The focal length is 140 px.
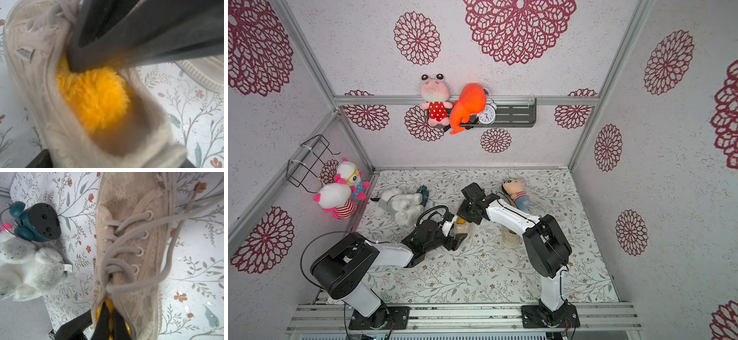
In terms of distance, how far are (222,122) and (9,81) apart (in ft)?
0.87

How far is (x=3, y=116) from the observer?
0.15m

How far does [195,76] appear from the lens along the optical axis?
8.23 inches

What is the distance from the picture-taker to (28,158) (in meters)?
0.14

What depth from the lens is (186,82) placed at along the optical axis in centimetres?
20.6

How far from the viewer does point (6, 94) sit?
0.532 feet

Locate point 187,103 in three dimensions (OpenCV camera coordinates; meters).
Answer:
(0.100, 0.024, 0.188)

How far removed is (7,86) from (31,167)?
0.404 ft

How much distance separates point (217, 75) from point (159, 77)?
77mm

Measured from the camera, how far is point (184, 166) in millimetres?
78

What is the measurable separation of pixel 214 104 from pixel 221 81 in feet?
0.10

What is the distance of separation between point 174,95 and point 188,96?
20 millimetres

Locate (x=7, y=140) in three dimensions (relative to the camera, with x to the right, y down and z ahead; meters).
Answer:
(-0.099, 0.050, 0.140)

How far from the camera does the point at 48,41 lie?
3.16 inches

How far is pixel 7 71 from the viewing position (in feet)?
0.58

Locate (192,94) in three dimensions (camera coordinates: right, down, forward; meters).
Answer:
(0.111, 0.013, 0.197)

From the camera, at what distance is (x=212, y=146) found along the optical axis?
0.17 m
